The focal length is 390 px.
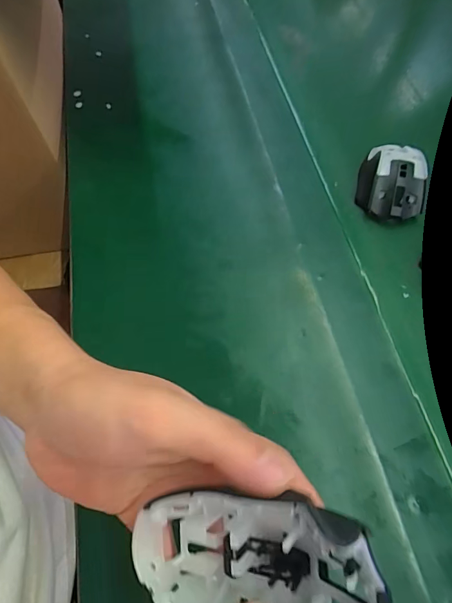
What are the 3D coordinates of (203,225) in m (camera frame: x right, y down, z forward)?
(-0.025, -0.087, 0.441)

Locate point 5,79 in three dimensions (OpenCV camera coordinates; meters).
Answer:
(-0.235, -0.236, 0.411)

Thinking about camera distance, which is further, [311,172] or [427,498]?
[311,172]

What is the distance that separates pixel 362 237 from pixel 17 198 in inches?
18.30

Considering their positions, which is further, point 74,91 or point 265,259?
point 74,91

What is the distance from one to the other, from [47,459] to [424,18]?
104.0 centimetres

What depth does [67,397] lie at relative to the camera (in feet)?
0.594

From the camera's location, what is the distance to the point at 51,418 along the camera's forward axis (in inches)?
7.23

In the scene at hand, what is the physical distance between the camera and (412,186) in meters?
0.408

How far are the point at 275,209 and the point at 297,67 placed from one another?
0.288m

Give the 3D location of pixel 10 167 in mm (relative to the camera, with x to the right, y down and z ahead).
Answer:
(-281, -174, 504)

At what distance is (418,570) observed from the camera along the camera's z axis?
27.8cm

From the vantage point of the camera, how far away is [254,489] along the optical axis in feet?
0.538

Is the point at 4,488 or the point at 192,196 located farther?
the point at 192,196

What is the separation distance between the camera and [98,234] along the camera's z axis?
1.527ft

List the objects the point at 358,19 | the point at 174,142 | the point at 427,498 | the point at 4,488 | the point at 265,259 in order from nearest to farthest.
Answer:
the point at 4,488 → the point at 427,498 → the point at 265,259 → the point at 174,142 → the point at 358,19

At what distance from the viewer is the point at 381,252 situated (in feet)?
1.359

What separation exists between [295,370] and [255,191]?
21.3 centimetres

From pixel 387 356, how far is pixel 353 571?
0.233 metres

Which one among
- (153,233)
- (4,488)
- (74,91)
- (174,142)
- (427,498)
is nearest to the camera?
(4,488)

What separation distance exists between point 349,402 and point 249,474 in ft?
0.644

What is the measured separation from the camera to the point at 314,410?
340 millimetres

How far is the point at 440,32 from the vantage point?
795 mm
